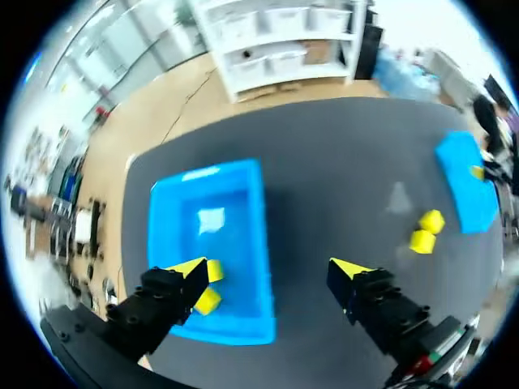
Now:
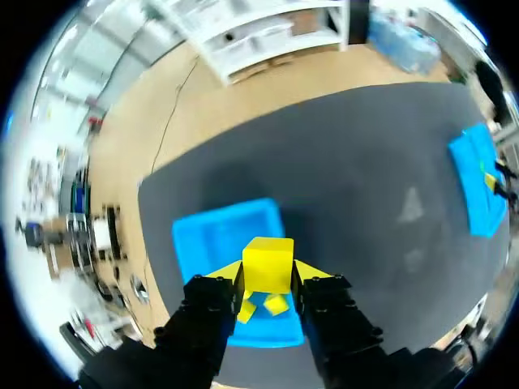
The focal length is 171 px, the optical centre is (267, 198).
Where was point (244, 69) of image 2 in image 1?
[253, 89]
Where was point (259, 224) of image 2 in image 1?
[240, 203]
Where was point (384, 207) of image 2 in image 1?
[372, 198]
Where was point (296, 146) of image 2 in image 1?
[288, 136]
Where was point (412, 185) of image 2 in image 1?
[398, 180]
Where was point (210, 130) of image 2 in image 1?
hidden
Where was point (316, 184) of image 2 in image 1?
[303, 169]
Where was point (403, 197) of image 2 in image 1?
[391, 192]
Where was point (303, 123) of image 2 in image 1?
[297, 119]
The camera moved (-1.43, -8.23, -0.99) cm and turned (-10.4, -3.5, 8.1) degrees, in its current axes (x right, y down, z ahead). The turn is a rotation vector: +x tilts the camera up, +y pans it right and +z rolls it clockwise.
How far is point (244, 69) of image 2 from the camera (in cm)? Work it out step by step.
In image 1: (253, 89)
Lens distortion: too large to triangulate
Depth ≈ 112.4 cm
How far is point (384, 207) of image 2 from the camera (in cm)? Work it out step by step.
In image 1: (372, 198)
Lens distortion: too large to triangulate
Depth ≈ 23.8 cm
